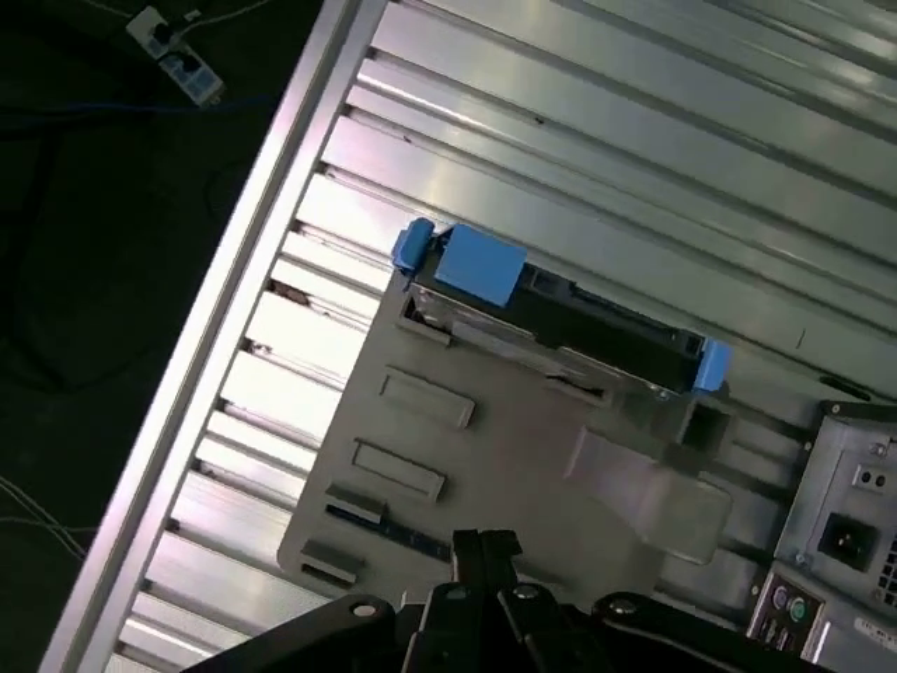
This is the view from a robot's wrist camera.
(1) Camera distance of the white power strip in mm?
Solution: The white power strip is at a depth of 1168 mm.
